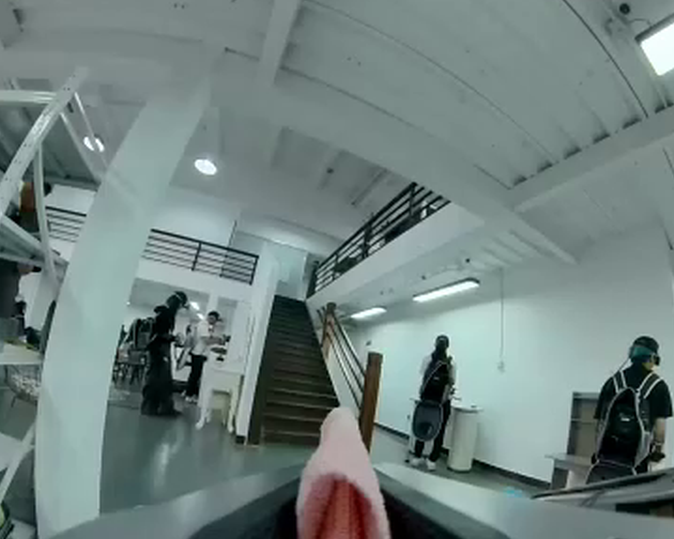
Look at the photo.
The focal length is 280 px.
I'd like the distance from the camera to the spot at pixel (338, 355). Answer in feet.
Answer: Approximately 15.0 ft
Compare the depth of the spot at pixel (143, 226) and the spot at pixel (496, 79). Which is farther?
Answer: The spot at pixel (496, 79)
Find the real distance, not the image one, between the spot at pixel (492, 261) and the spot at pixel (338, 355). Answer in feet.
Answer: Approximately 9.1 ft
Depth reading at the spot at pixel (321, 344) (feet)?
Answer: Approximately 17.1 ft
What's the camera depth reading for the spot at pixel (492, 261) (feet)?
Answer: Approximately 11.2 ft
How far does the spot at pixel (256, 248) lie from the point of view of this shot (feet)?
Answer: Approximately 22.6 ft
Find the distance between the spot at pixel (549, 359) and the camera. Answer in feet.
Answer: Approximately 8.2 ft
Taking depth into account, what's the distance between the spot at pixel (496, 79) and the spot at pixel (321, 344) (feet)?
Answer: Approximately 15.5 ft
